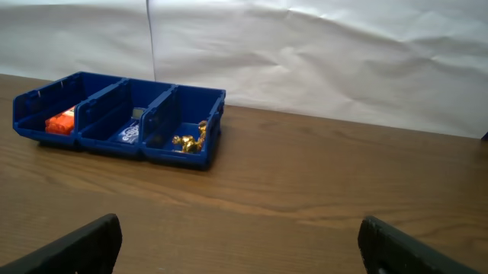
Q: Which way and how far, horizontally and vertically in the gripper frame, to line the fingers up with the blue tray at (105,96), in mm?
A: It's 234 mm left and 59 mm down in the gripper's frame.
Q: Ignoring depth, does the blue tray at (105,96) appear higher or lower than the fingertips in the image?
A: In the image, the blue tray at (105,96) appears higher than the fingertips.
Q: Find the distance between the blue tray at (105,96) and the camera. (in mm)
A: 412 mm or so.
